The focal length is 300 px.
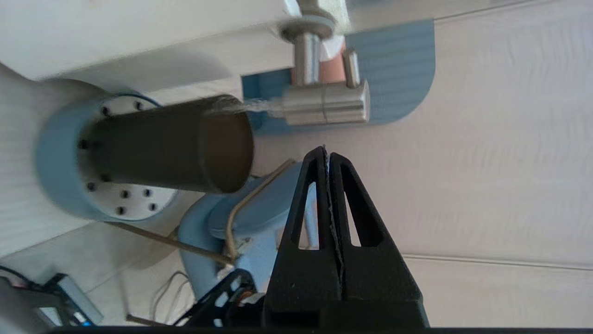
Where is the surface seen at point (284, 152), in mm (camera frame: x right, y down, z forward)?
(-54, -83, 1316)

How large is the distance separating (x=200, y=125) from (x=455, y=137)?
0.974 m

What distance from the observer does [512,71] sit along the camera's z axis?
88.7 centimetres

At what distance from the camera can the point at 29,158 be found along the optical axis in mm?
253

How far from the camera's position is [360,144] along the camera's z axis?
113.1 cm

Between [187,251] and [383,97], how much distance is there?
81.3 cm

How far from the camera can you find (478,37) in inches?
35.49

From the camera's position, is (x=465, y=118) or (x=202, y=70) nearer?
(x=202, y=70)

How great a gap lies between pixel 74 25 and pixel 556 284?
4.345ft

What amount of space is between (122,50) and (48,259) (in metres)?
1.106

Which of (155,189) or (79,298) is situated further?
(79,298)

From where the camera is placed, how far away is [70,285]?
1.009m

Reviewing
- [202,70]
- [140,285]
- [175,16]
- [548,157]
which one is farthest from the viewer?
[140,285]

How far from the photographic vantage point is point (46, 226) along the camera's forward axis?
0.260m

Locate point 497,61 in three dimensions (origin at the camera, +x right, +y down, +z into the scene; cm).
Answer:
(59.9, -33.0, 89.6)

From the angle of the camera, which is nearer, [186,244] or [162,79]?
[162,79]

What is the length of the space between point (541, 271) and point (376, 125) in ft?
2.333

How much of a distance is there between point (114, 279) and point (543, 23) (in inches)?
65.75

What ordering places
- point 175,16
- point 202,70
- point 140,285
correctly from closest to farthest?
1. point 175,16
2. point 202,70
3. point 140,285

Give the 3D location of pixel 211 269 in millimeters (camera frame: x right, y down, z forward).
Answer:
(-266, 302, 932)

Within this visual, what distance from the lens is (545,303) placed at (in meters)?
0.987

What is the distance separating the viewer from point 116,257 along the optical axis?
1.190m

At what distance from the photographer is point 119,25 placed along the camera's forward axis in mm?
185
